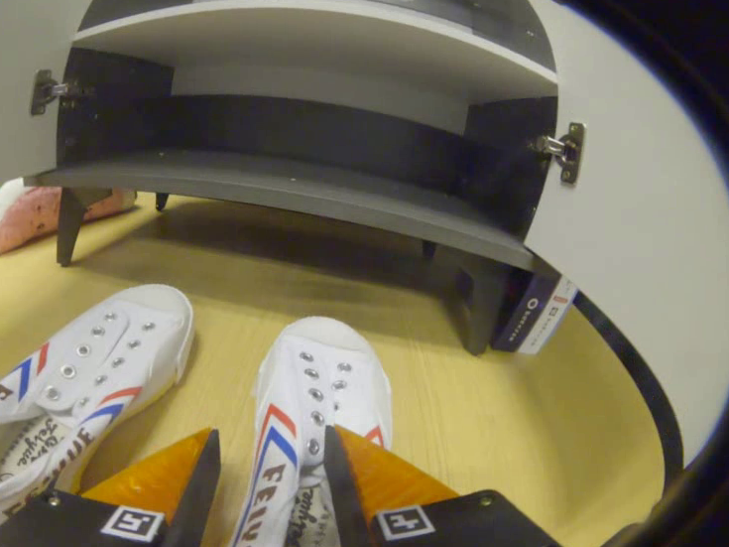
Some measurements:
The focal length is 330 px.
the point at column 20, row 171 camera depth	5.3 inches
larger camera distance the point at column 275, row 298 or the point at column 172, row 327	the point at column 275, row 298
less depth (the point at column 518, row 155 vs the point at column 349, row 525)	the point at column 349, row 525
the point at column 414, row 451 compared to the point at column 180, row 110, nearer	the point at column 414, row 451
